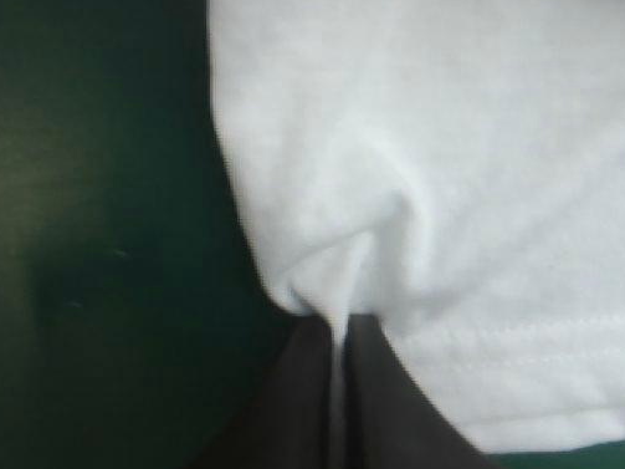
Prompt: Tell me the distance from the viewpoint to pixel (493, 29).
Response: 10.9 cm

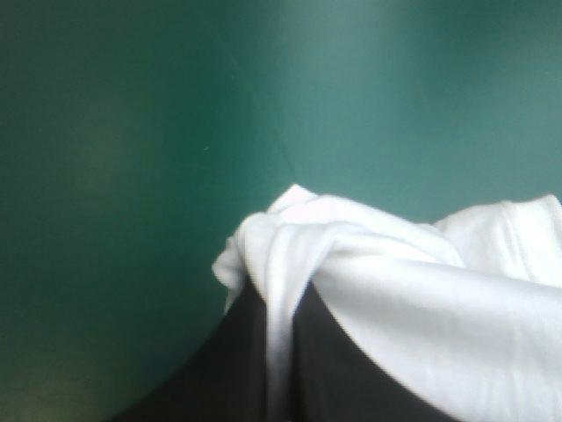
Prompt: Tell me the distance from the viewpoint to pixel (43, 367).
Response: 16.6 cm

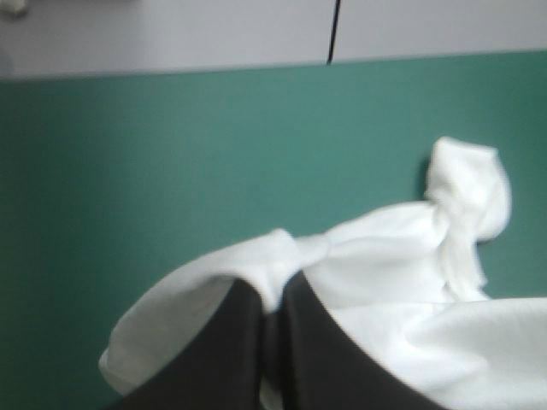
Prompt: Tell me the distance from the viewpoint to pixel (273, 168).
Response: 52.4 cm

